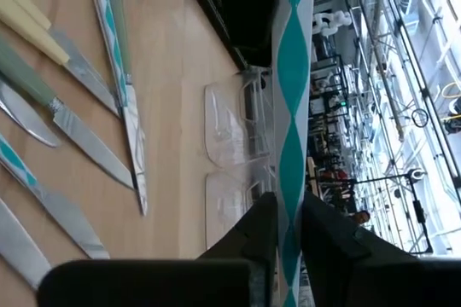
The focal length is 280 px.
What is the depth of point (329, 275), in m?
0.070
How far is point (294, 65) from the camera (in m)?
0.089
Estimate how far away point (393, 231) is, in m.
4.185
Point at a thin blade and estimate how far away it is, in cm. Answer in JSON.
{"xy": [6, 234], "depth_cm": 16.0}
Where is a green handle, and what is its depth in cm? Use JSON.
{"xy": [0, 54], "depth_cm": 16.6}
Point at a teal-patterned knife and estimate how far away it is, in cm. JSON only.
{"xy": [67, 213], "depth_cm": 20.0}
